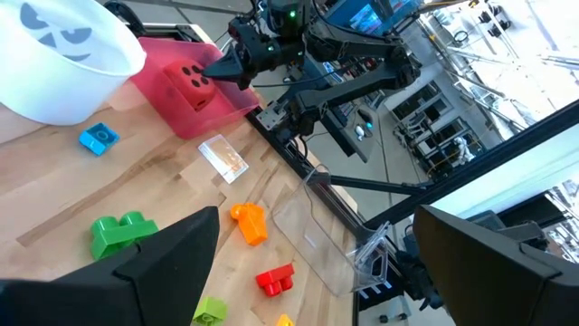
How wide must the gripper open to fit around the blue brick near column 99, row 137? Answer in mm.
Approximately 35 mm

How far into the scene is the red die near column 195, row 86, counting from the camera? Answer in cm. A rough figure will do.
Approximately 51 cm

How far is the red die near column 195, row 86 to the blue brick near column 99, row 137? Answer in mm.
Approximately 185 mm

